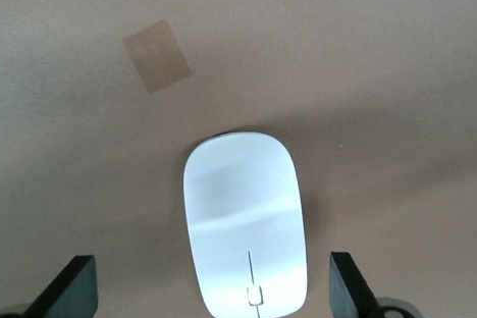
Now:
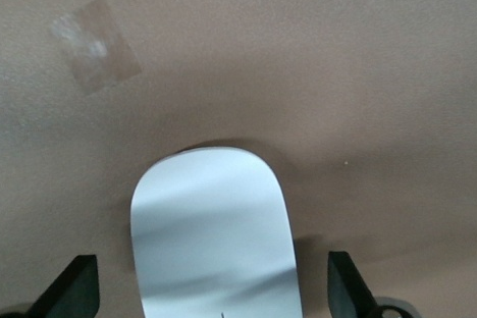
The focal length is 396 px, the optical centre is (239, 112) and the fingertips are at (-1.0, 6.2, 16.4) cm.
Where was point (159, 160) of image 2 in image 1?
[203, 141]
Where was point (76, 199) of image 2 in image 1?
[139, 168]
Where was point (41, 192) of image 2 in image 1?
[112, 163]
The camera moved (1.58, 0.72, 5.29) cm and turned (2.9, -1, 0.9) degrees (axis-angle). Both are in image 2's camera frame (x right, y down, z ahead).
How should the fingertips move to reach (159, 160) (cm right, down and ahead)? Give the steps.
Match in image 1: (203, 141)
Lens distortion: small
Corrected for the turn = (203, 141) rotated by (-2.9, 1, -0.9) degrees = (210, 162)
Parallax in x = 210 − 159 = 51 px
Pixels from centre = 210 − 239 = -29 px
Depth = (focal length × move right − pixels from centre × move ahead) / parallax = (396 × 1.58 − (-29) × 5.29) / 51 = (625.68 − (-153.41)) / 51 = 779.09 / 51 = 15.3 cm
Right of the camera = (x − centre x) × depth / focal length = (159 − 239) × 15.3 / 396 = -3.1 cm
Down from the camera = (y − centre y) × depth / focal length = (160 − 112) × 15.3 / 396 = 1.9 cm
From the fingertips = (right, down, depth) − fingertips = (-3.1, 1.9, 15.3) − (-1.0, 6.2, 16.4) = (-2.1, -4.3, -1.1) cm
Would closing now pinch that exact spot? no
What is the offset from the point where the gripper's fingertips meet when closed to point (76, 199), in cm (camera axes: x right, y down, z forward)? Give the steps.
Match in image 1: (139, 168)
Lens distortion: small
Corrected for the turn = (139, 168) rotated by (-2.9, 1, -0.9) degrees = (147, 190)
Parallax in x = 147 − 76 = 71 px
Pixels from centre = 147 − 239 = -92 px
Depth = (focal length × move right − pixels from centre × move ahead) / parallax = (396 × 1.58 − (-92) × 5.29) / 71 = (625.68 − (-486.68)) / 71 = 1112.36 / 71 = 15.7 cm
Right of the camera = (x − centre x) × depth / focal length = (76 − 239) × 15.7 / 396 = -6.5 cm
Down from the camera = (y − centre y) × depth / focal length = (199 − 112) × 15.7 / 396 = 3.4 cm
From the fingertips = (right, down, depth) − fingertips = (-6.5, 3.4, 15.7) − (-1.0, 6.2, 16.4) = (-5.5, -2.8, -0.7) cm
Would closing now pinch that exact spot? no
